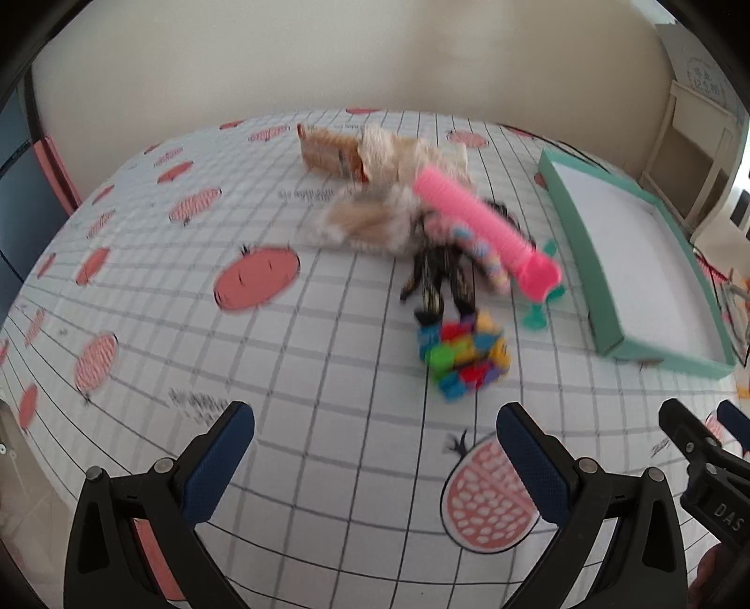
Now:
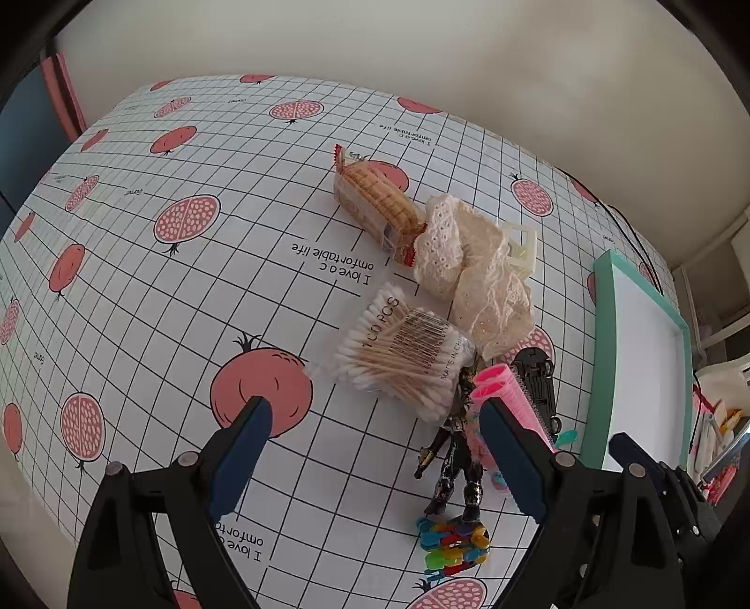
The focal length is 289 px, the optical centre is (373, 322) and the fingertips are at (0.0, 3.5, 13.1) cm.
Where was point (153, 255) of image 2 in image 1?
[169, 230]
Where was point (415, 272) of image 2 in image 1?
[366, 172]
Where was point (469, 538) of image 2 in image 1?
[472, 327]
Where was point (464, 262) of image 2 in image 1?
[398, 152]
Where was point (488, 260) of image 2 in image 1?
[414, 144]
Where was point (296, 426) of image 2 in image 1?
[286, 289]
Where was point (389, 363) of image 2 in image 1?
[353, 213]
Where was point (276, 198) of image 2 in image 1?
[262, 177]
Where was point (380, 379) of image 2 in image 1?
[351, 231]
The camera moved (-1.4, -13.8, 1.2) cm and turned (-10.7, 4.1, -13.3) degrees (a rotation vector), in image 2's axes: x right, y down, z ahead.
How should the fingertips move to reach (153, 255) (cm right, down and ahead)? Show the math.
Same point in image 1: (169, 230)
Lens distortion: too large to triangulate
Depth by eye ≈ 19.6 cm
Right of the camera ≈ -19.5 cm
Down from the camera ≈ -6.0 cm
Offset = (right, down, depth) - fingertips = (-19.5, -6.0, 19.6) - (0.0, 3.5, 13.1) = (-19.5, -9.5, 6.5) cm
Is that point where the fingertips would close? no
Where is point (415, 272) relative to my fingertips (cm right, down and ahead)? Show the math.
Same point in image 1: (366, 172)
Lens distortion: too large to triangulate
Depth by eye ≈ 18.3 cm
Right of the camera = (x - centre x) * depth / focal length = (415 - 373) * 18.3 / 289 = 2.7 cm
Down from the camera = (y - centre y) * depth / focal length = (272 - 322) * 18.3 / 289 = -3.2 cm
Offset = (right, down, depth) - fingertips = (2.7, -3.2, 18.3) - (0.0, 3.5, 13.1) = (2.7, -6.7, 5.2) cm
Is that point where the fingertips would close? no
